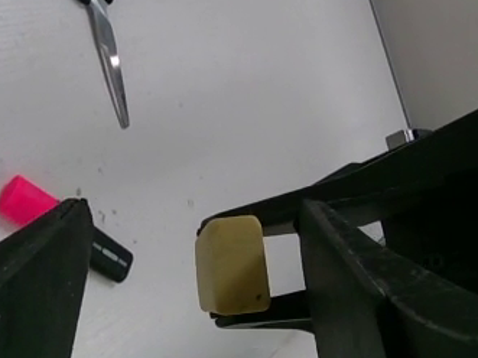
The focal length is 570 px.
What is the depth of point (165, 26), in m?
0.48
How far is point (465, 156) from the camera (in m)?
0.15
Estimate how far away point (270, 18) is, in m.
0.61
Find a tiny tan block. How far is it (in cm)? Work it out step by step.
Pixel: (233, 283)
Endpoints: (225, 218), (236, 314)
Span in pixels = sqrt((236 - 225)^2 + (314 - 218)^2) = 97 px
Physical span: about 2.2 cm
Distance from the camera = focal length * physical span / span in pixels = 570 * 2.2 / 97 = 12.9 cm
